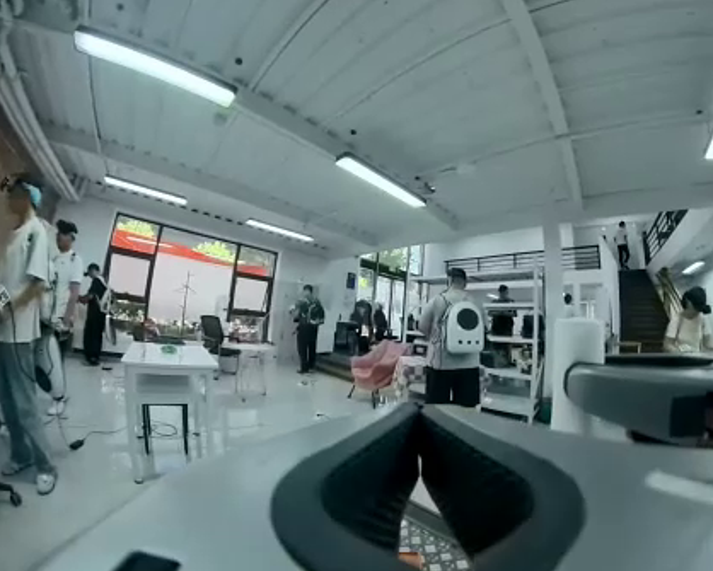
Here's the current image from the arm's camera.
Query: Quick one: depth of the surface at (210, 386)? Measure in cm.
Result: It's 158.9 centimetres away.
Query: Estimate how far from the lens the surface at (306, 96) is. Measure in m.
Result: It's roughly 1.864 metres from the lens.
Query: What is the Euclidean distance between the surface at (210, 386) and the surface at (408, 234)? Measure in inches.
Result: That's roughly 153.1 inches.
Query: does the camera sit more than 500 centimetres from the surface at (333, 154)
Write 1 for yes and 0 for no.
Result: 0
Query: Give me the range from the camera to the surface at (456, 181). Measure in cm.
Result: I'd say 279.4 centimetres.
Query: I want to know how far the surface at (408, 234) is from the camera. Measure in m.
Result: That's 4.578 metres.
